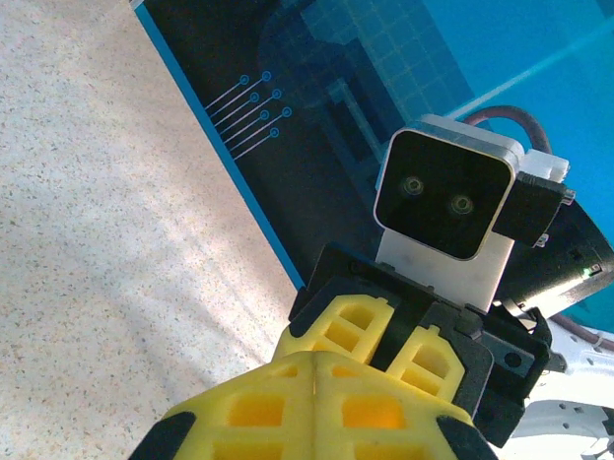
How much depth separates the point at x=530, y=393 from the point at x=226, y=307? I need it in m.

about 0.338 m

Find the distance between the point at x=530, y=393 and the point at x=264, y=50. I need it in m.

about 0.680 m

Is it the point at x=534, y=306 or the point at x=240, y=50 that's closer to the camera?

the point at x=534, y=306

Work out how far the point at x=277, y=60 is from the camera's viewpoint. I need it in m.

about 0.680 m

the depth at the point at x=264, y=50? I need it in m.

about 0.683 m

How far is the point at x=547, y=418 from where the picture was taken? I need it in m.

about 0.368 m

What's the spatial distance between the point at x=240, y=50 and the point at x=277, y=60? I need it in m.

about 0.073 m

